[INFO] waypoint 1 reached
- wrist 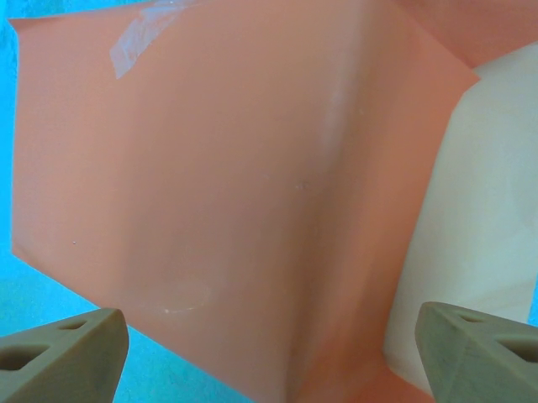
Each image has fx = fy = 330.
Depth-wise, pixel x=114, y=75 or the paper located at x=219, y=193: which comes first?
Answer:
The paper located at x=219, y=193.
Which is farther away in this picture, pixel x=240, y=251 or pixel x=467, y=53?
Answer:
Pixel x=467, y=53.
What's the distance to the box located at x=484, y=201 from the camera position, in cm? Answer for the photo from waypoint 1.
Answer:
14.0 cm.
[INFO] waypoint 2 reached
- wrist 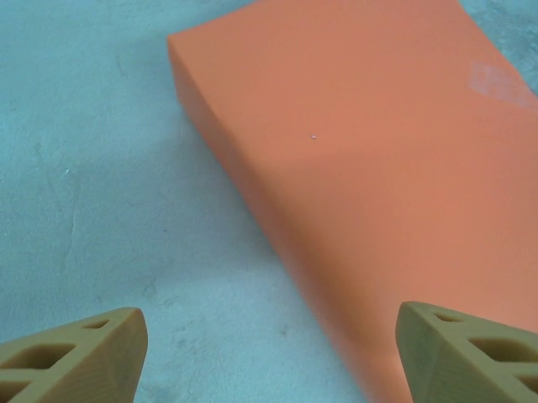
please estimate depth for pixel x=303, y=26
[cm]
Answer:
16.3 cm.
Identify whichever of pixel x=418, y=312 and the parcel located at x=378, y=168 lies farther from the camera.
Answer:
The parcel located at x=378, y=168.
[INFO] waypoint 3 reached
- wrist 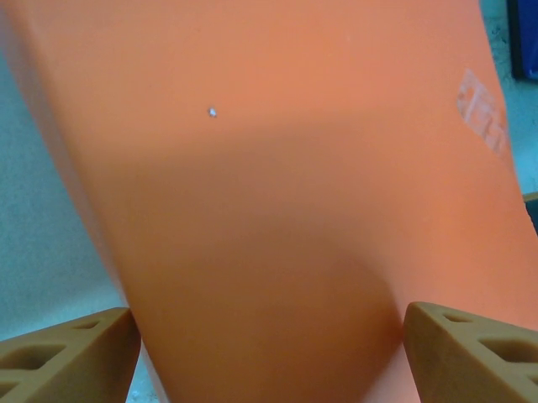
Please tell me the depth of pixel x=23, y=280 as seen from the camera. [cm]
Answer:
11.0 cm.
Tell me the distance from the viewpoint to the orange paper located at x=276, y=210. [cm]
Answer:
8.7 cm.
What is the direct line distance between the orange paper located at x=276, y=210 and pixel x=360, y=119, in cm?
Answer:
4.1 cm.
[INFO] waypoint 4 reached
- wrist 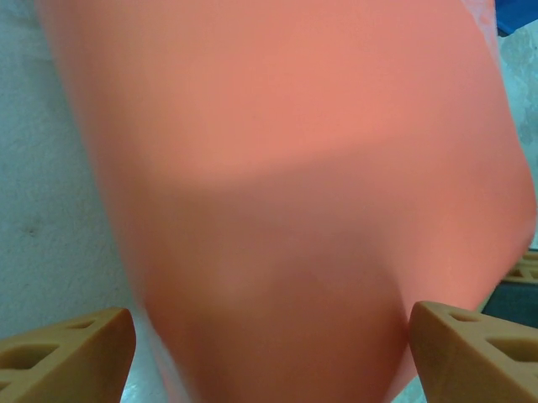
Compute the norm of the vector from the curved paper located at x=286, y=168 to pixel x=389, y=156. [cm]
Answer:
4.3 cm.
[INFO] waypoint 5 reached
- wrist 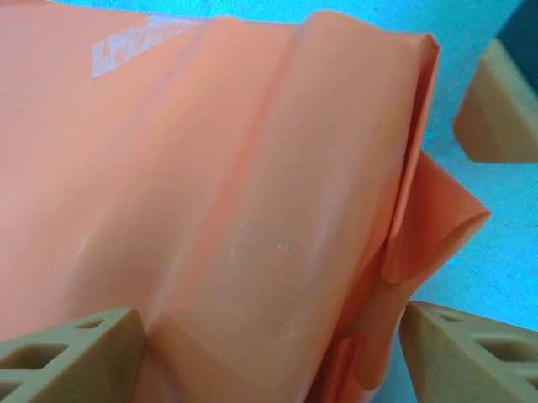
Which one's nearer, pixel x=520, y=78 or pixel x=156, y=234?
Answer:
Pixel x=520, y=78.
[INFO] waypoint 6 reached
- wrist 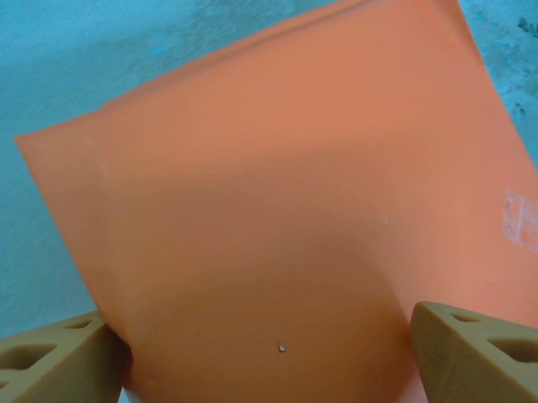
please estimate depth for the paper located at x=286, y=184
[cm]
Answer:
10.3 cm.
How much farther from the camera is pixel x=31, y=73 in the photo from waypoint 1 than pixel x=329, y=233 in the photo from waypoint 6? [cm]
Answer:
9.3 cm.
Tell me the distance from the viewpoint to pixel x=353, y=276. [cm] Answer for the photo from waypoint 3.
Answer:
9.5 cm.
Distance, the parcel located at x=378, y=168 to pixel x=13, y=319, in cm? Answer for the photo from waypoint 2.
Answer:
20.7 cm.
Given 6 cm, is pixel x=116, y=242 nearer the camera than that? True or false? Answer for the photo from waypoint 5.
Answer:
False.
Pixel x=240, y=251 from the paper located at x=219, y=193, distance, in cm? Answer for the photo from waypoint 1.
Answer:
2.3 cm.
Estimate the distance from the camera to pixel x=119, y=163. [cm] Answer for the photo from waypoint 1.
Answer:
15.4 cm.
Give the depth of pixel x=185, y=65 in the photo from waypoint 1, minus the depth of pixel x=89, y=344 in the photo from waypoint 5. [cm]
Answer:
6.2 cm.
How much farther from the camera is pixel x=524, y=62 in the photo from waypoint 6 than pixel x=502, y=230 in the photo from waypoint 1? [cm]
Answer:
11.0 cm.
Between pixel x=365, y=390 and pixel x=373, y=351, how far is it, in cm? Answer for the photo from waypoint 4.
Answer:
1.1 cm.
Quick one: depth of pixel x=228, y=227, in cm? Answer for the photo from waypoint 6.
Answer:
9.4 cm.
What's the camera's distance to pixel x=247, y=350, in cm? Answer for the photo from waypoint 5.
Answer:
8.0 cm.
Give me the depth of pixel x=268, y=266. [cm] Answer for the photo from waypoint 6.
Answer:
9.5 cm.
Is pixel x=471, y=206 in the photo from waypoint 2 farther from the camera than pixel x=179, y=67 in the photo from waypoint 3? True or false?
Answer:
True.
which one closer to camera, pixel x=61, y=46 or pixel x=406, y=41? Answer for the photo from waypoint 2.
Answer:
Pixel x=406, y=41.
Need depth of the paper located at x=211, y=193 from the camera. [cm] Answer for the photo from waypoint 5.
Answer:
11.2 cm.
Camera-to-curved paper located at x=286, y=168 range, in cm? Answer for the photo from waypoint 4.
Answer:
9.2 cm.
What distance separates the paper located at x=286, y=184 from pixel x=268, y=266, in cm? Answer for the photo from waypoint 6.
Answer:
2.6 cm.
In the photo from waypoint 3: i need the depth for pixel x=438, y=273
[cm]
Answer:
11.1 cm.
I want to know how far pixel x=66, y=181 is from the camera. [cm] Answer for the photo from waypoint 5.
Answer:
14.3 cm.
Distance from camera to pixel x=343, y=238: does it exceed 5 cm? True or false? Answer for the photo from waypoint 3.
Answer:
True.
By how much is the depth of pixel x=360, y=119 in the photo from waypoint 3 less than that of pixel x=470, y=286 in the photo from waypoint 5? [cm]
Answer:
2.6 cm.
